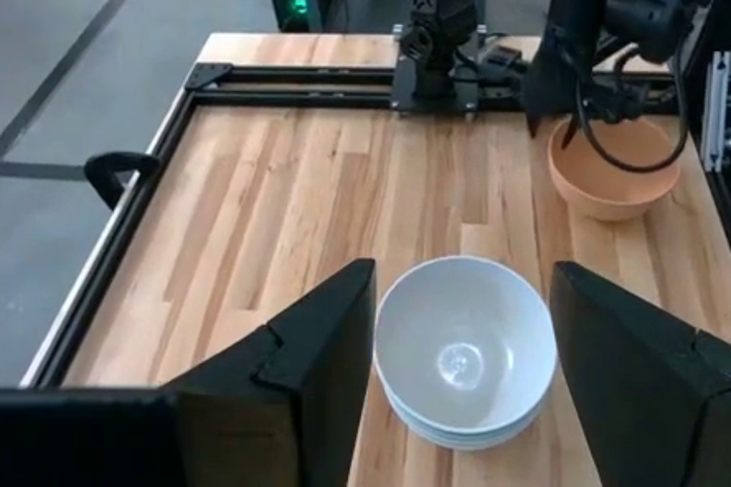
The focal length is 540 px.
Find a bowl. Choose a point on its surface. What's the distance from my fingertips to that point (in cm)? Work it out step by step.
Where the fingertips would meet: at (474, 288), depth ≈ 11.0 cm
Bowl: at (462, 335), depth ≈ 49.4 cm
Ahead = object depth − fingertip depth = 49.4 − 11.0 = 38.4 cm
Right of the fingertips ≈ 2.5 cm
Down from the fingertips ≈ 11.2 cm
Total distance = √(ahead² + right² + down²) = √(38.4² + 2.5² + 11.2²) = 40.1 cm
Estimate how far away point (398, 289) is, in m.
0.458
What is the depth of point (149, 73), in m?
2.336
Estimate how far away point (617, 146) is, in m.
0.681
